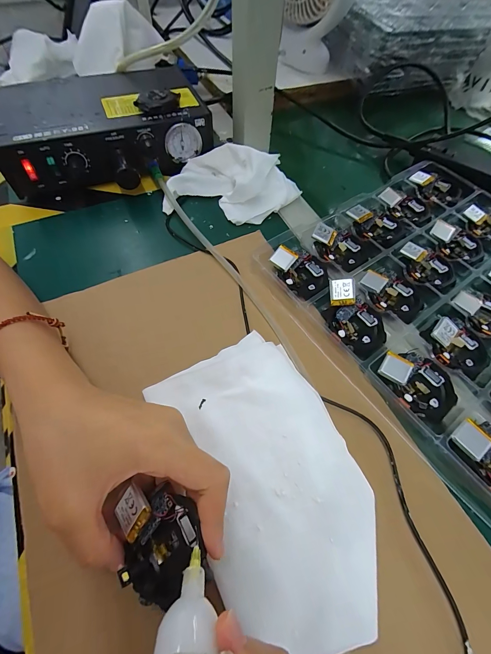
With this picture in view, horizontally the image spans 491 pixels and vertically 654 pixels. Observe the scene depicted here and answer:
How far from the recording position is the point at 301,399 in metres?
0.223

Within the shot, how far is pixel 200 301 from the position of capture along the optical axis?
317mm

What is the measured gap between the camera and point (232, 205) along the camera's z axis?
0.345 meters

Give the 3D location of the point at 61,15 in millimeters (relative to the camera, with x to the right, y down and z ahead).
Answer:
(-278, -471, 437)

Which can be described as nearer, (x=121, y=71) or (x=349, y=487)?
(x=349, y=487)

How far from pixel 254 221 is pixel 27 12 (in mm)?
506

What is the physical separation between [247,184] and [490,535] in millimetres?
366

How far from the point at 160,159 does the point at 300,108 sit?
31.3cm

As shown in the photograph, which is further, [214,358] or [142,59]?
[142,59]

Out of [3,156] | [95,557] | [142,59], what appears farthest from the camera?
[142,59]

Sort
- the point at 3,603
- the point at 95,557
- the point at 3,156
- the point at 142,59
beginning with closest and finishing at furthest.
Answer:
the point at 95,557
the point at 3,603
the point at 3,156
the point at 142,59

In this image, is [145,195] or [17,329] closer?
[17,329]

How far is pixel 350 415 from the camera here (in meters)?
0.221

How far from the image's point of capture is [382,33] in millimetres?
436

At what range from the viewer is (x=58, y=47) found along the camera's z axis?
0.425 metres

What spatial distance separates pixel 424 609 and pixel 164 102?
49.3cm

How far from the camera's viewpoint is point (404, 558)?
0.593 feet

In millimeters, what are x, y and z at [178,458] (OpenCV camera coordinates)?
(-35, 68, 150)

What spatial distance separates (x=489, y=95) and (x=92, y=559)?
2.598 feet

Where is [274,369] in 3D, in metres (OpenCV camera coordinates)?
(0.023, 0.035, 0.234)

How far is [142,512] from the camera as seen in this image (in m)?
0.162

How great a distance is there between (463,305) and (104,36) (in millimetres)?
562

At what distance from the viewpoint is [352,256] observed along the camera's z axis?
1.020 ft
